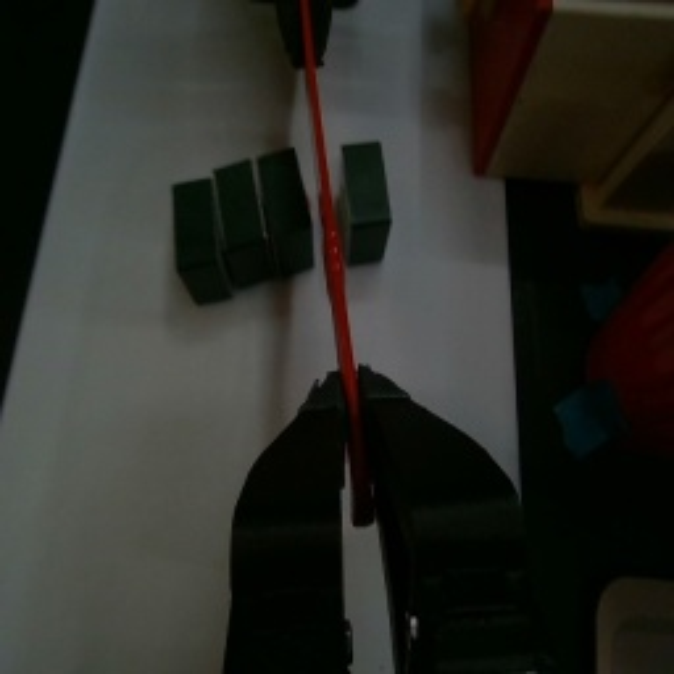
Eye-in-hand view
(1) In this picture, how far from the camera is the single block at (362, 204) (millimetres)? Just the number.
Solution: 209
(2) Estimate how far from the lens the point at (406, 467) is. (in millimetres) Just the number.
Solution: 83
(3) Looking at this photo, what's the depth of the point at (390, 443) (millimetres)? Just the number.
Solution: 91
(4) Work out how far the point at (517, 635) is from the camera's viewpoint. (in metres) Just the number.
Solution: 0.066
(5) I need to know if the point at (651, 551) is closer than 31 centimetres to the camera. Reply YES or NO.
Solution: YES
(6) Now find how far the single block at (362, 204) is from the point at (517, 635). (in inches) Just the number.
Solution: 6.6
